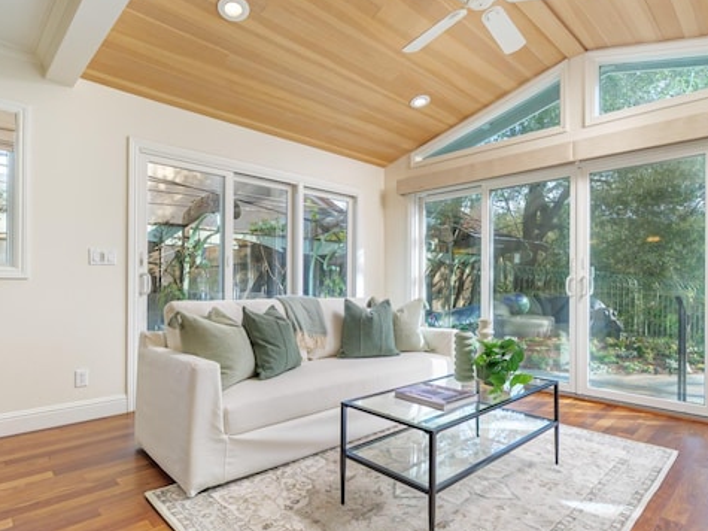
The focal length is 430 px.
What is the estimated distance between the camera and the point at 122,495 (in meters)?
1.99

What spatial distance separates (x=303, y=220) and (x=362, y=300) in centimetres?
126

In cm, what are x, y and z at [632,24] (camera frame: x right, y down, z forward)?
(203, -175, 307)

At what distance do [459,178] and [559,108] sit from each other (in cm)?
106

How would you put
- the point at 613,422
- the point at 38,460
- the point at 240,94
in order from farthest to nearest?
the point at 240,94 > the point at 613,422 > the point at 38,460

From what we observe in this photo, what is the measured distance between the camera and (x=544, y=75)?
3.82 meters

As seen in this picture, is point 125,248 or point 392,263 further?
point 392,263

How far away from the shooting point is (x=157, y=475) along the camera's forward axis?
2199 mm

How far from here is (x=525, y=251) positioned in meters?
3.98

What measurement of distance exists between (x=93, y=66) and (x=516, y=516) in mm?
3627

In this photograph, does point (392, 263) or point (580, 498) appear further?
point (392, 263)

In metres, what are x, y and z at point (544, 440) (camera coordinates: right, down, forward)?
(1.17, 1.07, 2.56)

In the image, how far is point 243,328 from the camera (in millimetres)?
2531

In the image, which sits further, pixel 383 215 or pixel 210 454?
pixel 383 215

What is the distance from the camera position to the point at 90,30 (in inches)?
95.6

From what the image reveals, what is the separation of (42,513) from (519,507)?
6.63 ft

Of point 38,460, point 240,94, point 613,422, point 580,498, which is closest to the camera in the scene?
point 580,498

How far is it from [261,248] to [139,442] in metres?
2.10

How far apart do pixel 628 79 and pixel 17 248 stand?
460 centimetres

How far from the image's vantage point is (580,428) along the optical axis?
279 centimetres

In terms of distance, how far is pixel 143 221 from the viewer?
132 inches

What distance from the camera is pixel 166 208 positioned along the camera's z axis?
11.6 feet

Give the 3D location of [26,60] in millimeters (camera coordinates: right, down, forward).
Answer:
(-2096, -1313, 2887)
